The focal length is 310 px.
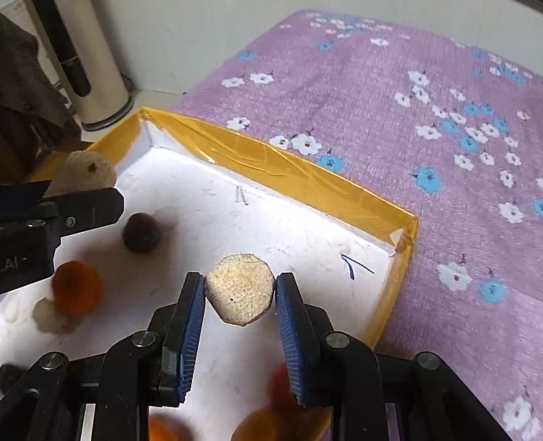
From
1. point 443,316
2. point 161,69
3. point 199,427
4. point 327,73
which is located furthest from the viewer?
point 161,69

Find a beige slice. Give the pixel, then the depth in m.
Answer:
(238, 288), 0.116 m

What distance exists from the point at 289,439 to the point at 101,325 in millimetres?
131

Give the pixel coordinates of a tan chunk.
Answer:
(87, 170)

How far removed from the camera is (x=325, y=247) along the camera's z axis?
0.195 m

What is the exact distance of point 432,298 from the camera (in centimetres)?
17.1

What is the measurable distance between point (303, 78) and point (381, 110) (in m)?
0.096

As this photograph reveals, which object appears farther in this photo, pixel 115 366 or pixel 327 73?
pixel 327 73

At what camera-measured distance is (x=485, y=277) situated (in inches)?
6.77

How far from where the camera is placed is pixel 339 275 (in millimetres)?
184

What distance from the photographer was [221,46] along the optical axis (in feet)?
4.227

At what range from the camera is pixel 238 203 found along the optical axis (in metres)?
0.216

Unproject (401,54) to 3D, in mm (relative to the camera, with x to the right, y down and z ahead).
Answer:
(175, -209, 329)

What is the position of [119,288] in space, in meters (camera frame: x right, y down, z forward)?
(-0.098, 0.046, 0.180)

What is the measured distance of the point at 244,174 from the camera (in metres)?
0.218

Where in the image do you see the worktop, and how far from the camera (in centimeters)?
(462,109), 27.6 centimeters

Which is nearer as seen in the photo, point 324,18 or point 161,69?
point 324,18

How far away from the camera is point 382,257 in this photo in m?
0.188

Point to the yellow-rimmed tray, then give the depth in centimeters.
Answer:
[279,163], 19.5 centimeters

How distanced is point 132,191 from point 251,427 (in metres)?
0.191

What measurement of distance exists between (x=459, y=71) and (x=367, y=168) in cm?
25.1
